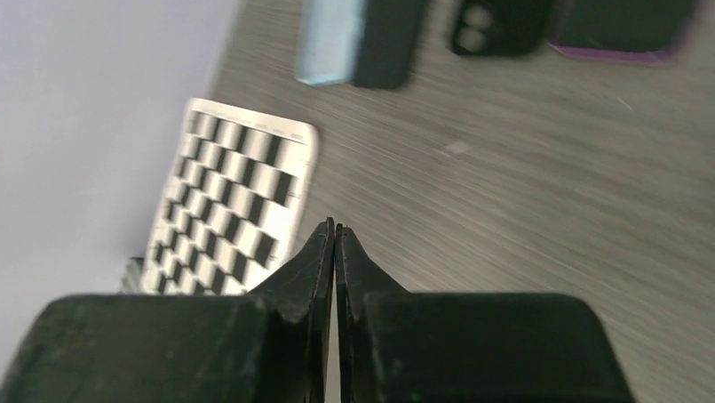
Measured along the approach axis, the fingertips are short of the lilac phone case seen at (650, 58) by 12.0 cm.
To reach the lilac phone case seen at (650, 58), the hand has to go right.
